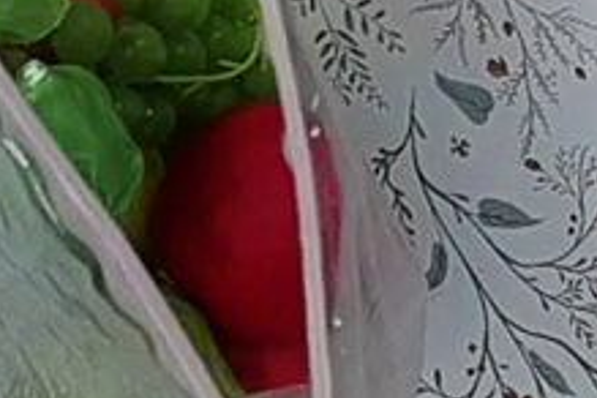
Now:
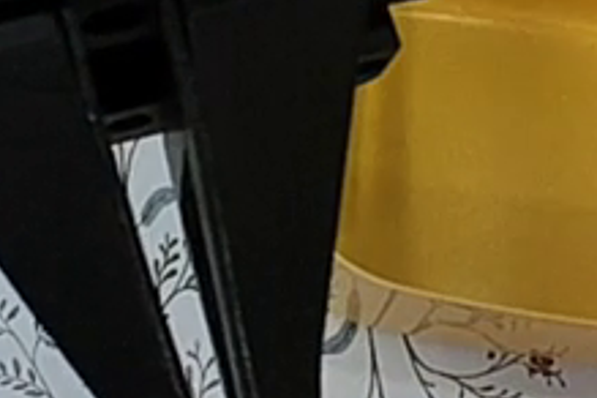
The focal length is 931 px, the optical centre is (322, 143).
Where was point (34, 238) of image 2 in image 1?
moved
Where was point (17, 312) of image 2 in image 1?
out of view
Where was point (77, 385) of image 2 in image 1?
out of view
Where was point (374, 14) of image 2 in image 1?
out of view
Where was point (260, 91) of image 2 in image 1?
out of view
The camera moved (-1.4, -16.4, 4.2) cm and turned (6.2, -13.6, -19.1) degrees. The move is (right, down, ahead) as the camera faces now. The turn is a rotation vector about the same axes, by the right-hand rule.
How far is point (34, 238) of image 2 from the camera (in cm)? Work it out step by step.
Match in image 1: it moved, so can't triangulate
Depth ≈ 9.2 cm
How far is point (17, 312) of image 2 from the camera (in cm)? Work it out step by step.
Match in image 1: out of view, so can't triangulate
Depth ≈ 40.5 cm
